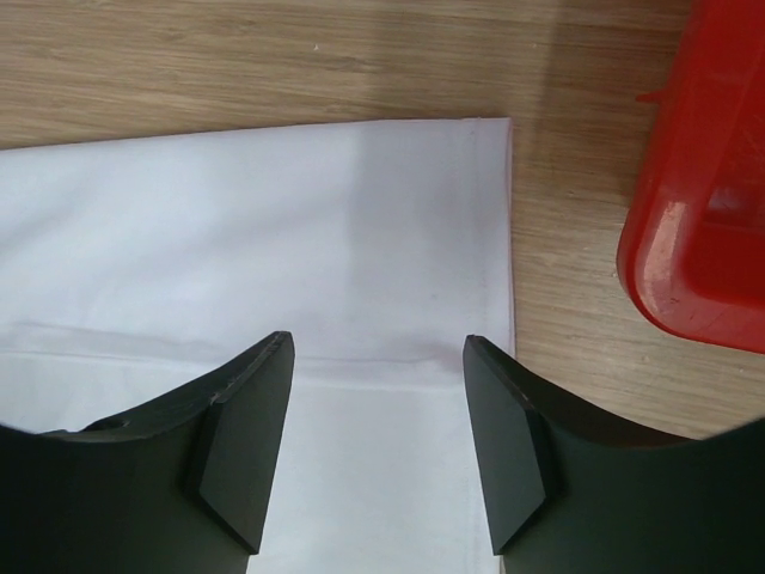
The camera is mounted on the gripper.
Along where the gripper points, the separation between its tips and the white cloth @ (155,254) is 86 millimetres.
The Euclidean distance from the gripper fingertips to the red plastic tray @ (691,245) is 90 millimetres.
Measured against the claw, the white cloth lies left.
